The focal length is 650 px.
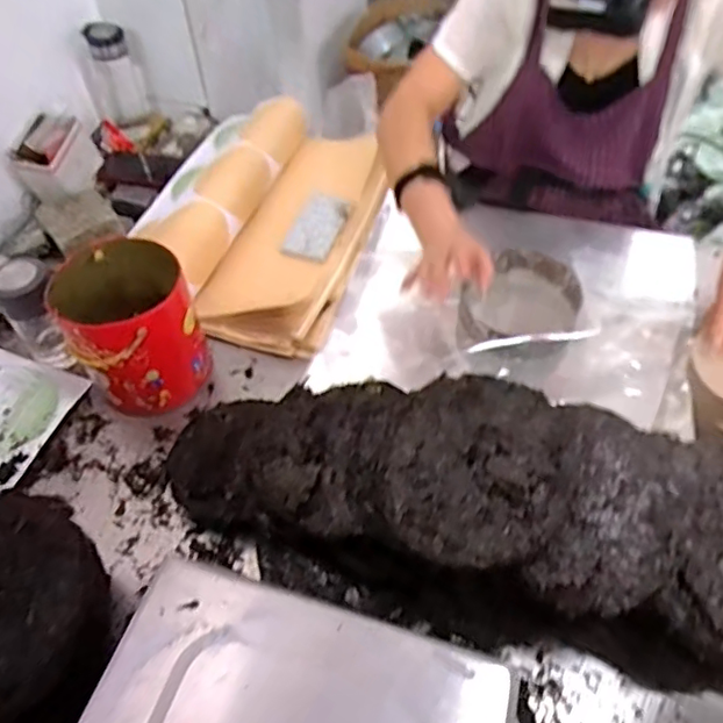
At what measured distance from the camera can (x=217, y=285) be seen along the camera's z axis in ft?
3.21

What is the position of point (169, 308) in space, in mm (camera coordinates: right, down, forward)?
(-229, -63, 770)

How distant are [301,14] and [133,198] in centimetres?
61.7

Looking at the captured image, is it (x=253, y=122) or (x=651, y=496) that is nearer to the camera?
(x=651, y=496)

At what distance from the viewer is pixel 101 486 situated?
2.747 ft

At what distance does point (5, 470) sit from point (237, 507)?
340 mm

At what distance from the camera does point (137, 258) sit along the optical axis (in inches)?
34.71

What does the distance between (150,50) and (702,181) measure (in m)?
1.39

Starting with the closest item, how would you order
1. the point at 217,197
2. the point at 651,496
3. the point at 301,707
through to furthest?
the point at 301,707, the point at 651,496, the point at 217,197

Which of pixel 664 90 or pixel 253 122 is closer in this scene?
pixel 664 90

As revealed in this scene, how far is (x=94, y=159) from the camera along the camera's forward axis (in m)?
1.06

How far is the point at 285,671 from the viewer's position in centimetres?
52.9

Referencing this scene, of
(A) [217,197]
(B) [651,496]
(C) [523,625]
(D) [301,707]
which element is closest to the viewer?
(D) [301,707]

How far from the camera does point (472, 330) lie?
3.041ft

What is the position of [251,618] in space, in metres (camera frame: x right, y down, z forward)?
(-0.095, 0.222, 0.557)

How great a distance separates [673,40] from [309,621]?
85.8 centimetres

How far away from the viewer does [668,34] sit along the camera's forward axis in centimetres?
86.1

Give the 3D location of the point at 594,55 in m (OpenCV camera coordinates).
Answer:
(0.323, -0.424, 0.895)

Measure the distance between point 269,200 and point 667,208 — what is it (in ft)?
3.49

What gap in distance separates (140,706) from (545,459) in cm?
41.2

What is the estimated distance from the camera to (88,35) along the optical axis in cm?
98.3

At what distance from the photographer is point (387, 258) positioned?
1017 mm

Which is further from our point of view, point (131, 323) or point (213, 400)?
point (213, 400)
